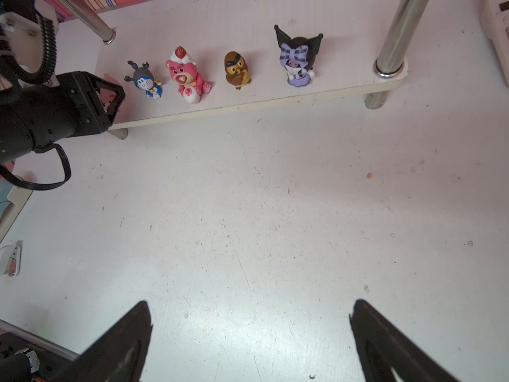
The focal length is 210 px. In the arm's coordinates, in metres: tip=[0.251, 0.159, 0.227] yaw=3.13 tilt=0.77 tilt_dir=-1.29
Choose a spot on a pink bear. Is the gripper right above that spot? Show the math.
Pink bear: pixel (188, 77)
Spot straight below the gripper: (293, 273)
Error right in the image ~ -0.121 m
Error up in the image ~ 0.241 m
Image right, in the arm's axes = (cos(yaw), sin(yaw)) = (cos(3.13), sin(3.13)) = (-1.000, 0.012)
Image up, in the arm's axes = (-sin(yaw), cos(yaw)) = (-0.012, -1.000)
Move = error right * image right + error up * image up = -0.121 * (-1.000, 0.012) + 0.241 * (-0.012, -1.000) = (0.118, -0.242) m
Goal = tip + move = (0.251, 0.159) + (0.118, -0.242) = (0.369, -0.083) m
Length of the move = sqrt(0.118**2 + (-0.242)**2) = 0.269 m
Lined up (within 0.02 m)? 0.269 >= 0.02, so no
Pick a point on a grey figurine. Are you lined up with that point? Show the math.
Grey figurine: pixel (144, 79)
Spot straight below the gripper: (293, 273)
Error right in the image ~ -0.198 m
Error up in the image ~ 0.259 m
Image right, in the arm's axes = (cos(yaw), sin(yaw)) = (cos(3.13), sin(3.13)) = (-1.000, 0.012)
Image up, in the arm's axes = (-sin(yaw), cos(yaw)) = (-0.012, -1.000)
Move = error right * image right + error up * image up = -0.198 * (-1.000, 0.012) + 0.259 * (-0.012, -1.000) = (0.195, -0.261) m
Goal = tip + move = (0.251, 0.159) + (0.195, -0.261) = (0.446, -0.102) m
Length of the move = sqrt(0.195**2 + (-0.261)**2) = 0.326 m
Lined up (within 0.02 m)? 0.326 >= 0.02, so no
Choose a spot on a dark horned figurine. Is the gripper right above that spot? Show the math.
Dark horned figurine: pixel (298, 56)
Spot straight below the gripper: (293, 273)
Error right in the image ~ 0.027 m
Error up in the image ~ 0.215 m
Image right, in the arm's axes = (cos(yaw), sin(yaw)) = (cos(3.13), sin(3.13)) = (-1.000, 0.012)
Image up, in the arm's axes = (-sin(yaw), cos(yaw)) = (-0.012, -1.000)
Move = error right * image right + error up * image up = 0.027 * (-1.000, 0.012) + 0.215 * (-0.012, -1.000) = (-0.030, -0.215) m
Goal = tip + move = (0.251, 0.159) + (-0.030, -0.215) = (0.221, -0.056) m
Length of the move = sqrt((-0.030)**2 + (-0.215)**2) = 0.217 m
Lined up (within 0.02 m)? 0.217 >= 0.02, so no
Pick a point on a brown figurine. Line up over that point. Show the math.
Brown figurine: pixel (236, 69)
Spot straight below the gripper: (293, 273)
Error right in the image ~ -0.052 m
Error up in the image ~ 0.237 m
Image right, in the arm's axes = (cos(yaw), sin(yaw)) = (cos(3.13), sin(3.13)) = (-1.000, 0.012)
Image up, in the arm's axes = (-sin(yaw), cos(yaw)) = (-0.012, -1.000)
Move = error right * image right + error up * image up = -0.052 * (-1.000, 0.012) + 0.237 * (-0.012, -1.000) = (0.049, -0.238) m
Goal = tip + move = (0.251, 0.159) + (0.049, -0.238) = (0.300, -0.079) m
Length of the move = sqrt(0.049**2 + (-0.238)**2) = 0.243 m
Lined up already (within 0.02 m)? 0.243 >= 0.02, so no
